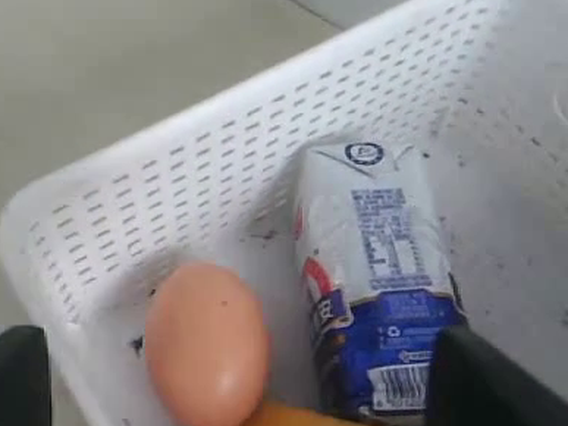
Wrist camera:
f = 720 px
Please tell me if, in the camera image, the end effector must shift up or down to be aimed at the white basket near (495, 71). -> Up
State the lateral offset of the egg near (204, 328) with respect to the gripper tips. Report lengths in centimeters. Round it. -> 1 cm left
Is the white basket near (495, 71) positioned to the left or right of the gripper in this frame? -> Right
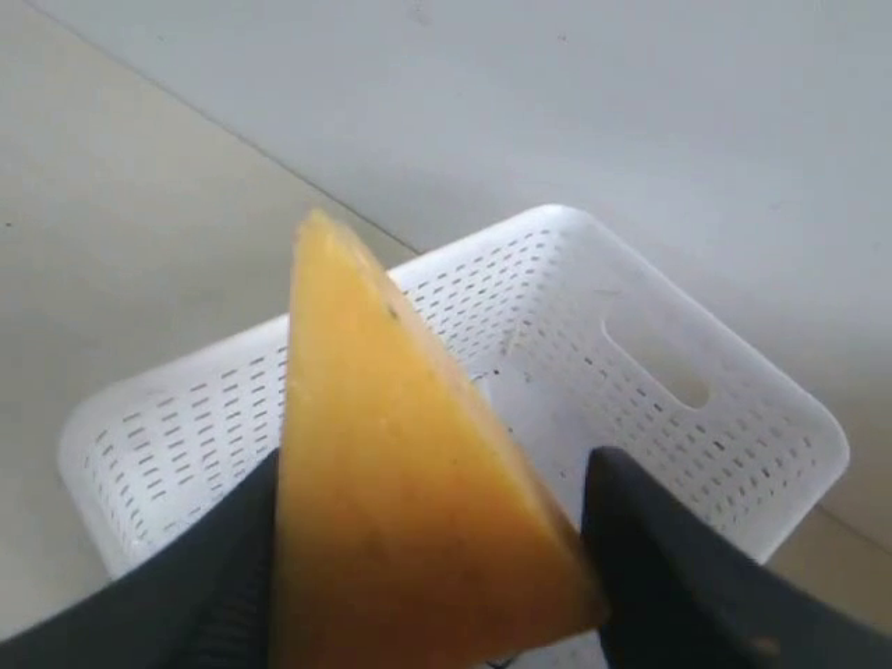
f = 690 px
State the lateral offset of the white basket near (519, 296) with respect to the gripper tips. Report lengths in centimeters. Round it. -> 4 cm right
